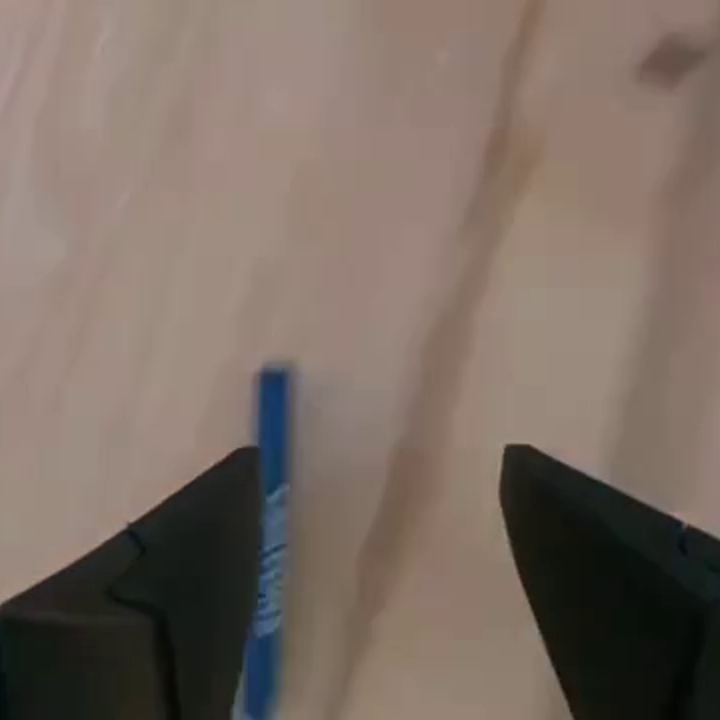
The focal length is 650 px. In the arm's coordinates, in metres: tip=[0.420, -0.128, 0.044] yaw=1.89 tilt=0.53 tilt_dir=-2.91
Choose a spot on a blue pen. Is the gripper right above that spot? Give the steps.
Blue pen: pixel (263, 669)
Going straight down, the gripper lands at: (361, 479)
Error right in the image ≈ -0.023 m
Error up in the image ≈ -0.042 m
Image right, in the arm's axes = (cos(yaw), sin(yaw)) = (cos(1.89), sin(1.89)) = (-0.314, 0.949)
Image up, in the arm's axes = (-sin(yaw), cos(yaw)) = (-0.949, -0.314)
Move = error right * image right + error up * image up = -0.023 * (-0.314, 0.949) + (-0.042) * (-0.949, -0.314) = (0.047, -0.009) m
New position = tip + move = (0.420, -0.128) + (0.047, -0.009) = (0.467, -0.137) m
Distance to move = sqrt(0.047^2 + (-0.009)^2) = 0.048 m
Lined up (within 0.02 m)? 0.048 >= 0.02, so no
